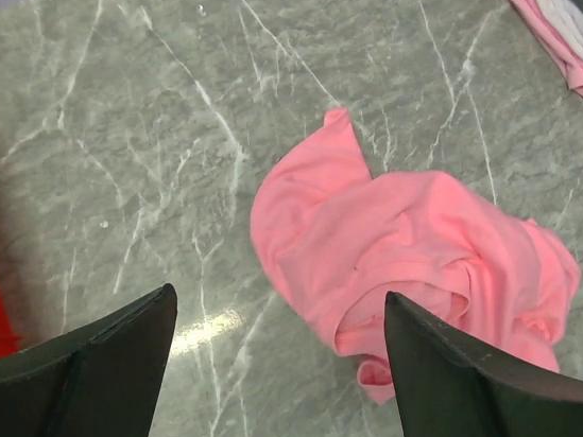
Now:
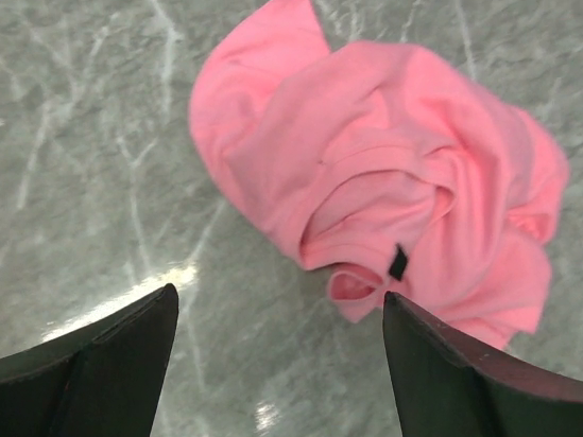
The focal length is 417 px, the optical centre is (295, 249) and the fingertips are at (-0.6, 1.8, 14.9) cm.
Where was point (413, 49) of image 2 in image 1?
[435, 175]
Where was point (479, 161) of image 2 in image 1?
[491, 271]
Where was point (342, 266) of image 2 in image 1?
[370, 357]
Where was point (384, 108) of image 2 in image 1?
[409, 228]
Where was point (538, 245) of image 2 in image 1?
[548, 345]
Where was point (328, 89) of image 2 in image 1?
[363, 211]
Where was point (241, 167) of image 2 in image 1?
[290, 266]
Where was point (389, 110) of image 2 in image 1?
[413, 229]
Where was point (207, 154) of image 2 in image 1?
[263, 253]
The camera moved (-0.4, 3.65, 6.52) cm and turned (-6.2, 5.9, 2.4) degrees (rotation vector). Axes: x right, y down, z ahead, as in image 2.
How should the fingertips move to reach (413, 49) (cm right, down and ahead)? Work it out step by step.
In image 1: (435, 175)
Lens distortion: small
Corrected for the turn = (435, 175) rotated by (6.2, -5.9, -2.4) degrees = (387, 125)
Shift in y = 125 - 49 = 76 px
Pixels from centre = 125 - 249 = -124 px
Depth = (focal length * move down - pixels from centre * move ahead) / shift = (417 * 3.65 - (-124) * 6.52) / 76 = (1522.05 - (-808.48)) / 76 = 2330.53 / 76 = 30.7 cm
Right of the camera ≈ 8.8 cm
Down from the camera ≈ -14.9 cm
From the fingertips = (right, down, depth) - fingertips = (8.8, -14.9, 30.7) - (-0.6, 1.8, 14.9) = (9.4, -16.7, 15.8) cm
Between the fingers? no
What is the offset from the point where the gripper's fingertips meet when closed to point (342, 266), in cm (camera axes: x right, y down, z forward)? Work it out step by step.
In image 1: (370, 357)
Lens distortion: small
Corrected for the turn = (370, 357) rotated by (6.2, -5.9, -2.4) degrees = (329, 307)
Shift in y = 307 - 266 = 41 px
Pixels from centre = 307 - 249 = 58 px
Depth = (focal length * move down - pixels from centre * move ahead) / shift = (417 * 3.65 - 58 * 6.52) / 41 = (1522.05 - 378.16) / 41 = 1143.89 / 41 = 27.9 cm
Right of the camera = (x - centre x) * depth / focal length = (342 - 295) * 27.9 / 417 = 3.1 cm
Down from the camera = (y - centre y) * depth / focal length = (266 - 249) * 27.9 / 417 = 1.1 cm
From the fingertips = (right, down, depth) - fingertips = (3.1, 1.1, 27.9) - (-0.6, 1.8, 14.9) = (3.7, -0.7, 13.0) cm
Between the fingers? no
